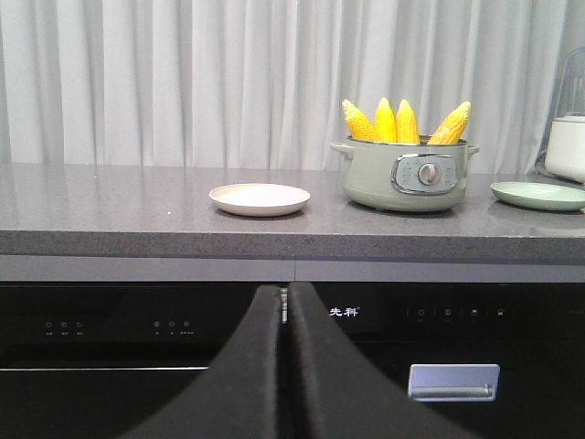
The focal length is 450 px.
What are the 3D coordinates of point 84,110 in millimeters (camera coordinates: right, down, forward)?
(-564, -254, 1288)

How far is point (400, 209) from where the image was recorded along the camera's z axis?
84.7 centimetres

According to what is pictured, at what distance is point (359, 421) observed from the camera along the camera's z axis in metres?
0.062

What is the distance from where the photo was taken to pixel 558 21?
1267 millimetres

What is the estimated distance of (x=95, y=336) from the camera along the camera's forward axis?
0.754 metres

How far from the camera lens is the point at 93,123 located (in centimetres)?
131.0

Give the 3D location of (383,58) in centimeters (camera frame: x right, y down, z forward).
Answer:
(27.6, -39.5, 126.7)

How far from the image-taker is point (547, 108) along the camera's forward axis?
51.89 inches

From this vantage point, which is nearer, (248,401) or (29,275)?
(248,401)

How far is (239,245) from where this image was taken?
2.392 ft

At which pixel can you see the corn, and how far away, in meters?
(406, 124), 0.981 meters

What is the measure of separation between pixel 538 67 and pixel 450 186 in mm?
746

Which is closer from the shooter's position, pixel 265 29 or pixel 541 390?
pixel 541 390

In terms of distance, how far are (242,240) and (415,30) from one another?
0.881m

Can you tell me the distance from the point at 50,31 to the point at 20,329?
87.4 centimetres

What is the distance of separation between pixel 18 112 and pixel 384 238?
1110mm

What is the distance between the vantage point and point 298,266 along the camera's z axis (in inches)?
29.51

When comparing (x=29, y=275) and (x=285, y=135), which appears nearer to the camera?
(x=29, y=275)
